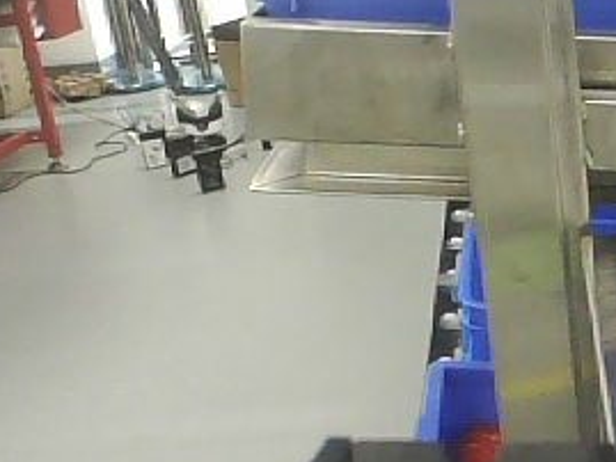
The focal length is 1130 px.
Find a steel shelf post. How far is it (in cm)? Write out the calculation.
Location: (516, 101)
Edges: (460, 103), (581, 93)
Size in pixels = sqrt((581 - 460)^2 + (103 - 93)^2) = 121 px
Physical size ≈ 6.4 cm
Distance from the camera = focal length * physical size / size in pixels = 1130 * 6.4 / 121 = 59.8 cm
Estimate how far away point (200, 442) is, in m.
2.027
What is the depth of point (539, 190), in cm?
61.0
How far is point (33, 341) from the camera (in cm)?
254.1
